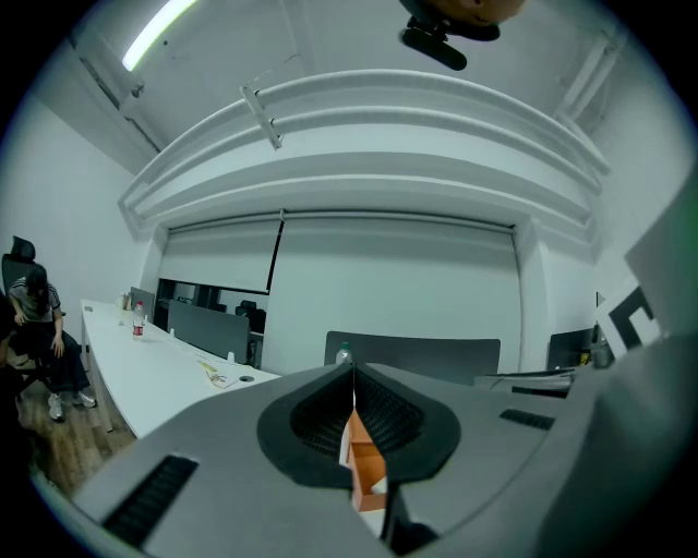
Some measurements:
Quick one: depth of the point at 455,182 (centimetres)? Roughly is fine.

91 centimetres

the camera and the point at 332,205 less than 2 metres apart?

Yes

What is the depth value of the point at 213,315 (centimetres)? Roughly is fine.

80 centimetres

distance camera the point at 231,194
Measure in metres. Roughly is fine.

1.11 metres

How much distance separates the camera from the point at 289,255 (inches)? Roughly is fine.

45 inches

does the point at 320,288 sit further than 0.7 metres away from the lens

Yes

